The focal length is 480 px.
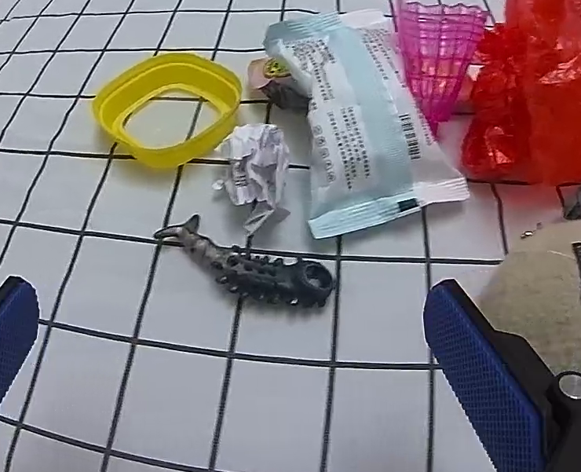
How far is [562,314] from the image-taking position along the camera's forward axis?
150 mm

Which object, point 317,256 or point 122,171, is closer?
point 317,256

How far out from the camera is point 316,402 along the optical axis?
175 millimetres

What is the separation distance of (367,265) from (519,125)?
9.1cm

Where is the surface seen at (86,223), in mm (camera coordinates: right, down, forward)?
(-96, -4, 215)

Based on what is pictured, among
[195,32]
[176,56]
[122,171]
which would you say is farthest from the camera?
[195,32]

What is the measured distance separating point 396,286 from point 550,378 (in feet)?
0.395

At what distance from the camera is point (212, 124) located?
23.2cm

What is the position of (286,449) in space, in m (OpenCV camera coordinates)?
(0.000, 0.079, 0.165)

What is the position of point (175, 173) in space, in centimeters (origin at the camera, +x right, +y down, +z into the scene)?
(-5.7, -3.0, 23.2)

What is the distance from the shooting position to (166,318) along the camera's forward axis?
192mm

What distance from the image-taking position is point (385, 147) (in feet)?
0.655

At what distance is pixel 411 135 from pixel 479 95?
0.040 m

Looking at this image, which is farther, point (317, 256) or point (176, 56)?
point (176, 56)

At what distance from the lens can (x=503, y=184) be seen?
227 millimetres

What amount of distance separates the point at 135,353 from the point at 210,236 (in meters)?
0.062

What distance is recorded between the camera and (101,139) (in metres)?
0.244

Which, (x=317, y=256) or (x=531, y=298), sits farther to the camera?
(x=317, y=256)

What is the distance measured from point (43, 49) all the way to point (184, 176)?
17.0cm

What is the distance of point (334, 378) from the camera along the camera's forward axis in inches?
7.09

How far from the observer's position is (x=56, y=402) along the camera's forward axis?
0.170 metres

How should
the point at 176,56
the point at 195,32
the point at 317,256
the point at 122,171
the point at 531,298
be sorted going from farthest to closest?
1. the point at 195,32
2. the point at 176,56
3. the point at 122,171
4. the point at 317,256
5. the point at 531,298

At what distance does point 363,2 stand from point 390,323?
235mm
